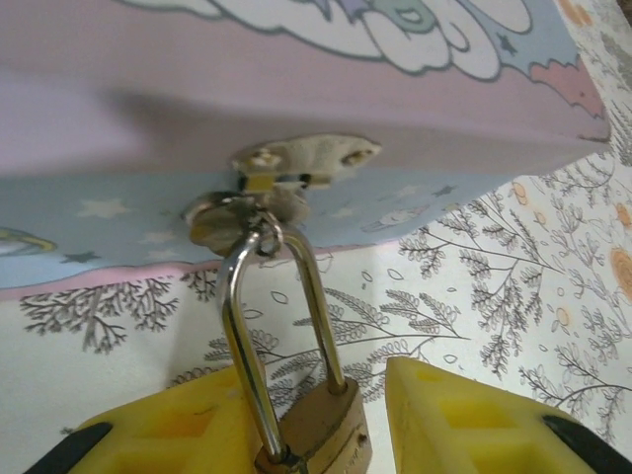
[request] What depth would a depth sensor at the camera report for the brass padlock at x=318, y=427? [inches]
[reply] About 3.5 in.
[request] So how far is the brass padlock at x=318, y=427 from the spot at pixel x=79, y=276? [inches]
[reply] About 2.5 in.
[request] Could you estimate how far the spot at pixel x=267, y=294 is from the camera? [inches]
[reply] About 4.4 in.
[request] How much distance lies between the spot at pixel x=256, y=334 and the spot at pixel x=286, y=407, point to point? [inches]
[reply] About 0.8 in.
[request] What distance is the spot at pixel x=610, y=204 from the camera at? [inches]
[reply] About 10.6 in.
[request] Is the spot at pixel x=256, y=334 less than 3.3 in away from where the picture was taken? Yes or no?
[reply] No.
